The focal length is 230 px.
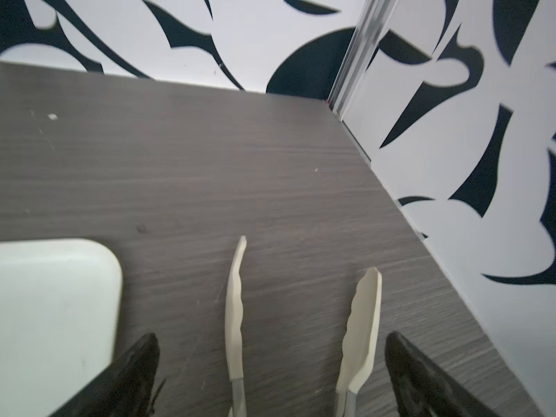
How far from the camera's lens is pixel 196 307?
0.173m

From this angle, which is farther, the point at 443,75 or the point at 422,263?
the point at 443,75

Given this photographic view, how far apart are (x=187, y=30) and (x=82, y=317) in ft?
1.248

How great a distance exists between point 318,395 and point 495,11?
40.4 cm

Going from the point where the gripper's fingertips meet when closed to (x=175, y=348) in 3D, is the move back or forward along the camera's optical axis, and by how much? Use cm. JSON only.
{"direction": "forward", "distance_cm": 6.1}

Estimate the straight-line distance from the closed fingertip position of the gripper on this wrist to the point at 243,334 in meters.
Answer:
0.088

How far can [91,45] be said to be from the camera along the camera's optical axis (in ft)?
1.092

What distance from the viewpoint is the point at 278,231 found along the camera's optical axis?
23.8 cm

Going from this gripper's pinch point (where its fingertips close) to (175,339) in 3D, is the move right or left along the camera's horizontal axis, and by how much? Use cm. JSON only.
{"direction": "left", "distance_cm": 6.7}

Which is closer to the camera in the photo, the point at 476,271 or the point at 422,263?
the point at 422,263

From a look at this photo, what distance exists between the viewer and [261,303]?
18.8 cm

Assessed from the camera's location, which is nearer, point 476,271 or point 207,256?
point 207,256

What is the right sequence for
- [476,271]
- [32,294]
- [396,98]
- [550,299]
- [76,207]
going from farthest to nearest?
[396,98], [476,271], [550,299], [76,207], [32,294]

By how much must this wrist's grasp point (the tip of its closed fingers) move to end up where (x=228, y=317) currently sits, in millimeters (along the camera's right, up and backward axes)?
(-30, -16, -60)

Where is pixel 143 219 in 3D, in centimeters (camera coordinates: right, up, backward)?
(-12.0, -0.9, -20.7)

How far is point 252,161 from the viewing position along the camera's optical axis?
29.7cm

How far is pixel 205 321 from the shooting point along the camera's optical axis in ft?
0.555

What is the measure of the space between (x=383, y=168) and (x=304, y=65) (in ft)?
0.764

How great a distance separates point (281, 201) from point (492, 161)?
0.816 ft

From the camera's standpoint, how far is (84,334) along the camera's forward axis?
14.4cm

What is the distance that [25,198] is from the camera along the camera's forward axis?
191mm

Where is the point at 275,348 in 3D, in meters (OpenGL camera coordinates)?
(-0.003, -0.096, -0.170)

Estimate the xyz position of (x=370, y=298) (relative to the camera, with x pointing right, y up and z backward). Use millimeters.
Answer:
(72, -67, -184)

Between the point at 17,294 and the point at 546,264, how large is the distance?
447mm

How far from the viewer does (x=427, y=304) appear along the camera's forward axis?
23.1cm

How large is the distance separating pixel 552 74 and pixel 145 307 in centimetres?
40.7

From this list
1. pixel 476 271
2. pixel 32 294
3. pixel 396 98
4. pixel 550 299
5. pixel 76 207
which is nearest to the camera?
pixel 32 294
